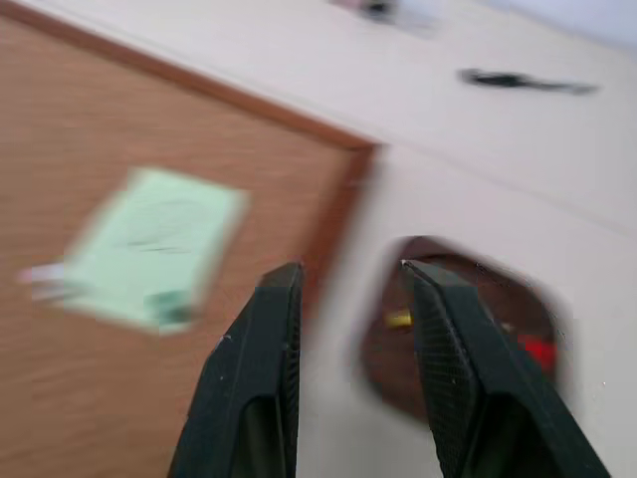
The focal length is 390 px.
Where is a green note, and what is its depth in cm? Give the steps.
Pixel: (137, 268)
Edge pixels: (87, 228), (216, 268)
Size in the image = √((216 − 87)² + (268 − 228)²) = 135 px
Real size ≈ 5.6 cm
Distance = focal length × real size / size in the image = 390 × 5.6 / 135 = 16.2 cm
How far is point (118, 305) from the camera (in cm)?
14.3
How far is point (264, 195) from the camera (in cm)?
19.4
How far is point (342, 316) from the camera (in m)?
0.173
